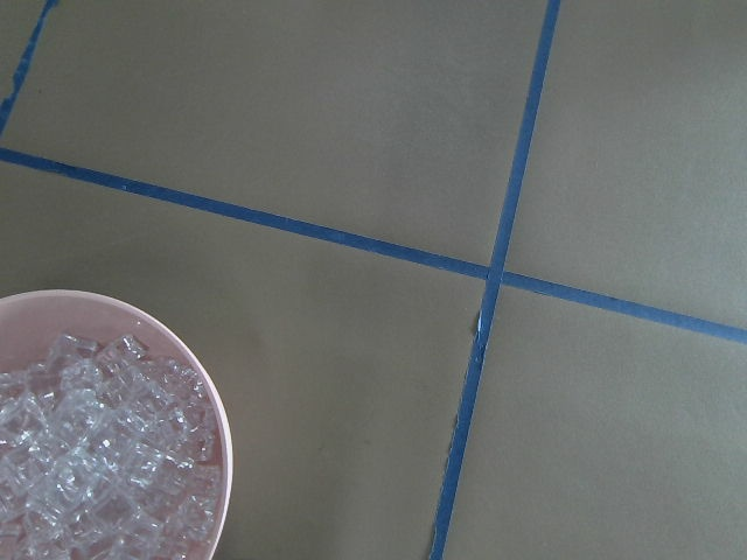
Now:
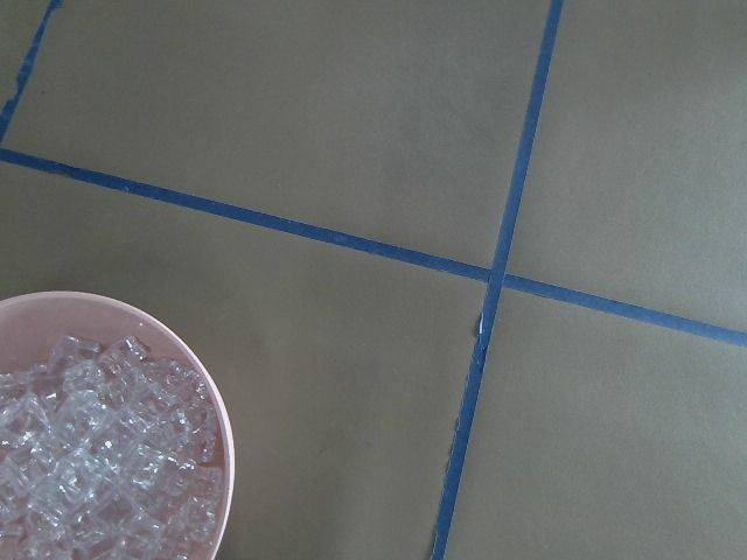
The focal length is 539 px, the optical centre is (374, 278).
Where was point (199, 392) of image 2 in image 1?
[196, 391]
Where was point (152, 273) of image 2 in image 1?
[150, 272]
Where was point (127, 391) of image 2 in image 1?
[125, 390]
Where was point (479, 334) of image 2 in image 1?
[477, 332]
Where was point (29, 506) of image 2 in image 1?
[27, 506]
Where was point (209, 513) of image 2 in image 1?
[207, 512]
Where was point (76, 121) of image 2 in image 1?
[73, 120]
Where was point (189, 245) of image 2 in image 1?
[187, 244]
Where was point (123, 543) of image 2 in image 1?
[121, 542]
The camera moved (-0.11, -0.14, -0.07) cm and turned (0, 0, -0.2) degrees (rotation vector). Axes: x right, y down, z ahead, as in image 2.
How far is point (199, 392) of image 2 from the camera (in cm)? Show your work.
In image 1: (196, 391)
Lens distortion: small
With the camera's turn undone = (196, 391) rotated by (0, 0, 0.2) degrees = (196, 390)
Parallax in x = 196 - 199 = -3 px, too small to triangulate
Depth by eye: about 34.9 cm
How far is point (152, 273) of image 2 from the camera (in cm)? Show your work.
In image 1: (150, 272)
Lens distortion: small
With the camera's turn undone = (150, 272) rotated by (0, 0, 0.2) degrees = (150, 271)
Parallax in x = 150 - 152 = -2 px, too small to triangulate
Depth by eye: about 40.2 cm
